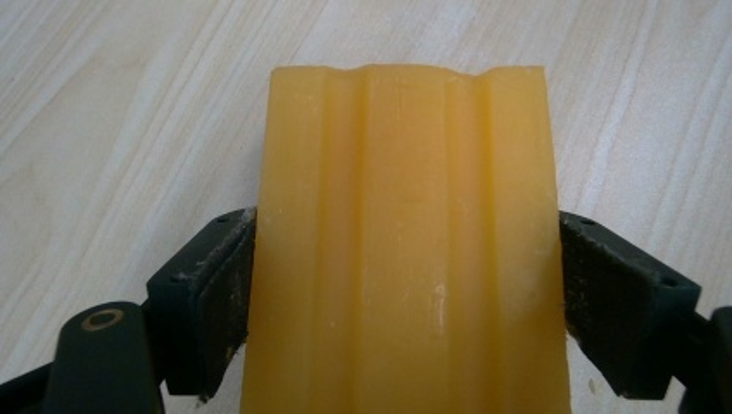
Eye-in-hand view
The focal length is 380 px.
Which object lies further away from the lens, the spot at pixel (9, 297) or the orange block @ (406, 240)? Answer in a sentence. Of the spot at pixel (9, 297) and the orange block @ (406, 240), the one sitting further away is the spot at pixel (9, 297).
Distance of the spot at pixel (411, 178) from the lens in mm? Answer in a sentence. The estimated depth of the spot at pixel (411, 178) from the camera is 84 millimeters.
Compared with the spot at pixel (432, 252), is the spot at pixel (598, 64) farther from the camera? yes
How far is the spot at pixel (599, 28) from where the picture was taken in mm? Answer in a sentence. The depth of the spot at pixel (599, 28) is 129 millimeters.
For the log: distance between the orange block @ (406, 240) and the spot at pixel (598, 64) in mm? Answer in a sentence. Between the orange block @ (406, 240) and the spot at pixel (598, 64), the distance is 103 millimeters.
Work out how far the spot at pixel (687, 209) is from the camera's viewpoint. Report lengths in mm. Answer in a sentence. The range from the camera to the spot at pixel (687, 209) is 115 millimeters.
